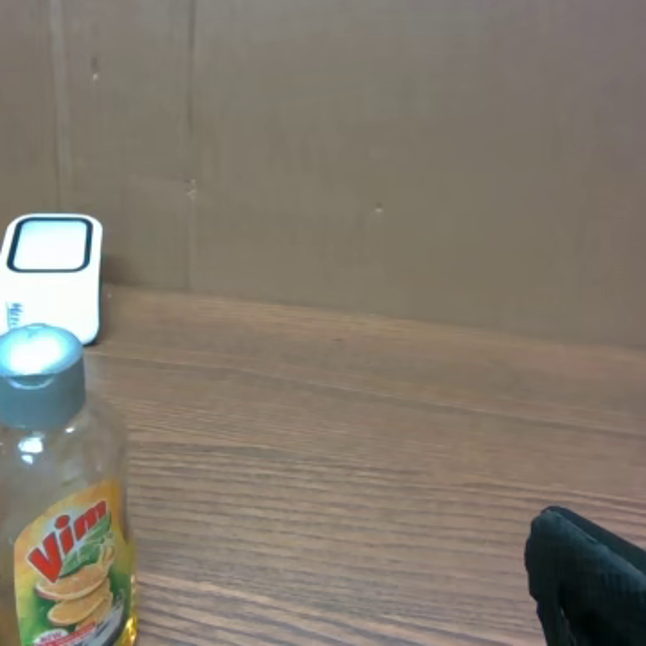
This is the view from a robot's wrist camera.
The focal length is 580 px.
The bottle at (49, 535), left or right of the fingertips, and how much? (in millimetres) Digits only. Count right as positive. -71
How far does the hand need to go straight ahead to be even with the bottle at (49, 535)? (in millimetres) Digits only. 83
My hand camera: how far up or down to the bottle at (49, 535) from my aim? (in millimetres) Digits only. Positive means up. -83
